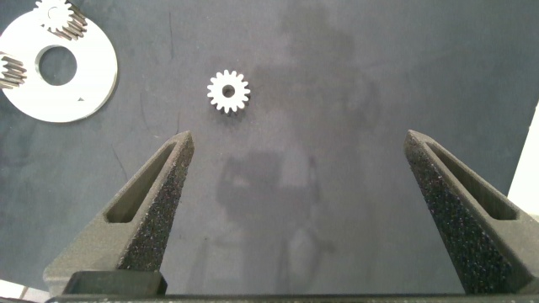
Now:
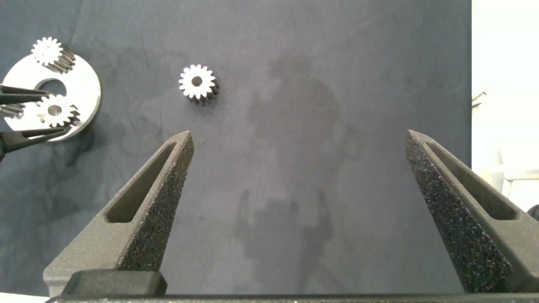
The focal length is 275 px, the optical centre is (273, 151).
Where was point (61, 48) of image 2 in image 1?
[70, 11]
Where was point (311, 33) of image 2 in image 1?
[367, 55]
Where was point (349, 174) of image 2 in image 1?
[369, 223]
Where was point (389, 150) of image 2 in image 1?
[417, 205]
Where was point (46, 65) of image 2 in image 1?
[53, 31]
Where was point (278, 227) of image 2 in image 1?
[284, 262]
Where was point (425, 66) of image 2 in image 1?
[481, 121]
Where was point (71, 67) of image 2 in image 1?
[81, 34]
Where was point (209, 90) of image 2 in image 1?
[240, 105]
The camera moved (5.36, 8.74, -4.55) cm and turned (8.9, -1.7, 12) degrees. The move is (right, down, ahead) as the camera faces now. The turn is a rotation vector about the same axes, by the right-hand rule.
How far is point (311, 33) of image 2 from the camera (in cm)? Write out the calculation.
In image 1: (367, 55)
Lens distortion: small
Without the rotation = (367, 55) rotated by (-8.9, 1.7, -12) degrees = (355, 83)
Parallax in y = 83 − 33 = 50 px
Pixels from centre = 83 − 151 = -68 px
Depth = (focal length × move down − pixels from centre × move ahead) ÷ parallax = (275 × 8.74 − (-68) × (-4.55)) ÷ 50 = (2403.5 − 309.4) ÷ 50 = 2094.1 ÷ 50 = 41.9 cm
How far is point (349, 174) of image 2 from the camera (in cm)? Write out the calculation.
In image 1: (369, 223)
Lens distortion: small
Without the rotation = (369, 223) rotated by (-8.9, 1.7, -12) degrees = (402, 247)
Parallax in y = 247 − 174 = 73 px
Pixels from centre = 247 − 151 = 96 px
Depth = (focal length × move down − pixels from centre × move ahead) ÷ parallax = (275 × 8.74 − 96 × (-4.55)) ÷ 73 = (2403.5 − (-436.8)) ÷ 73 = 2840.3 ÷ 73 = 38.9 cm
